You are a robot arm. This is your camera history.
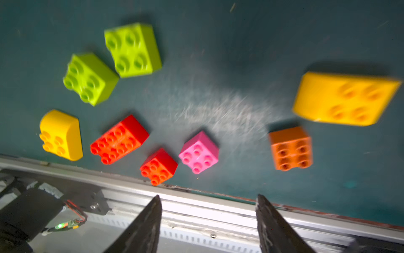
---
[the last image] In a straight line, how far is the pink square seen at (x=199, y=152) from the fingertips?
Close to 0.062 metres.
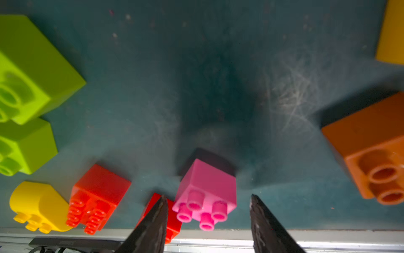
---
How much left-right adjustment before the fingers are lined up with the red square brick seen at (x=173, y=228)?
Looks like 0.024 metres to the left.
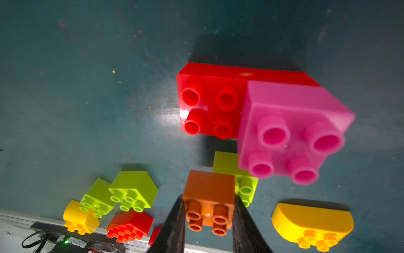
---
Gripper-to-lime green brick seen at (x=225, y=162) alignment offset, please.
Jog 0.015 metres to the right and 0.019 metres up.
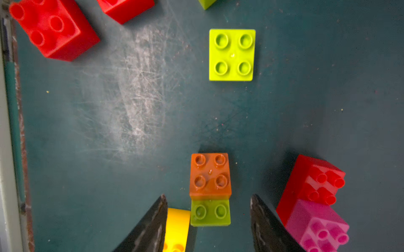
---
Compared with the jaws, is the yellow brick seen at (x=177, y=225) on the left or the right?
Pretty sure it's left.
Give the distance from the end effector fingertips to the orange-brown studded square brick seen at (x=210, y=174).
Around 0.023 metres to the orange-brown studded square brick seen at (x=210, y=174).
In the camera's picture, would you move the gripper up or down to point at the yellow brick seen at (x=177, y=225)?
Down, in the camera frame.
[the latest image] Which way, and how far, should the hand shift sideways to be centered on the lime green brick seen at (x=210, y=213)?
About 0.004 metres to the right, I think.
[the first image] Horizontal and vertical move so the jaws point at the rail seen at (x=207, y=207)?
Just 0.005 metres to the right and 0.122 metres down.
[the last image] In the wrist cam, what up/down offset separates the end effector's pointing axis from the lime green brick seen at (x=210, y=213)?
Target offset 0.016 metres down.
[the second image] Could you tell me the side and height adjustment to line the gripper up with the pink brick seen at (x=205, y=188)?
Needs 0.000 metres to the right and 0.022 metres up to point at the pink brick seen at (x=205, y=188).
